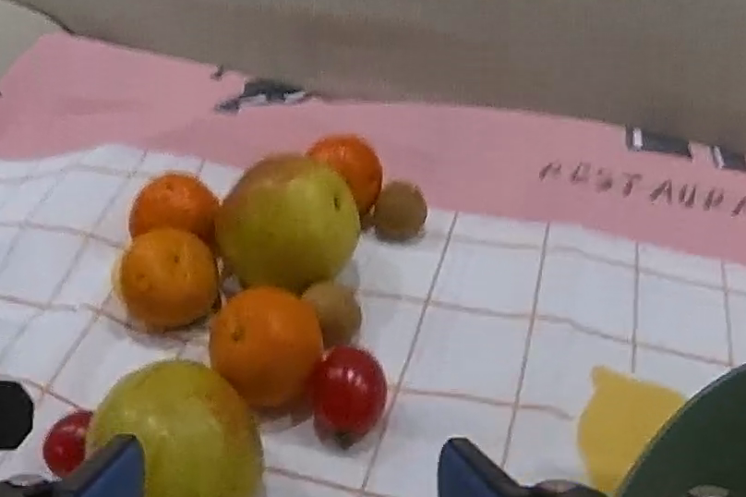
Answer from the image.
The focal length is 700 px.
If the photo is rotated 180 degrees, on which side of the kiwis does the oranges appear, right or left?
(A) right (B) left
(A)

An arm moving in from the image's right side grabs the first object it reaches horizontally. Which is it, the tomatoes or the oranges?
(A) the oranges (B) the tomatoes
(B)

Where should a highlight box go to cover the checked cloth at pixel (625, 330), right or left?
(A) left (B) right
(B)

